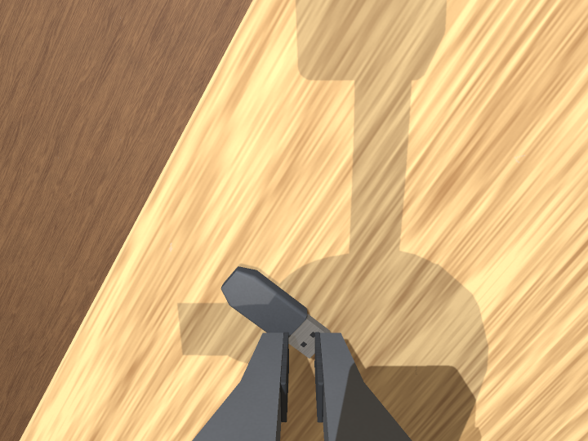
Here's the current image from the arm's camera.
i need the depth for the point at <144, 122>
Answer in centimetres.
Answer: Looks like 83.7 centimetres.
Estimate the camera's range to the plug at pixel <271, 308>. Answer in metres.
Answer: It's 0.131 metres away.
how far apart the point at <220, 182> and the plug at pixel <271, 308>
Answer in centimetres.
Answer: Best guess: 4.6 centimetres.
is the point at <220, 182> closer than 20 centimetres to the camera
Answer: yes
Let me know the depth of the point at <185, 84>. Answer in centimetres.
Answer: Depth: 81.3 centimetres.
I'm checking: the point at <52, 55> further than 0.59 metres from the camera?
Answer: yes
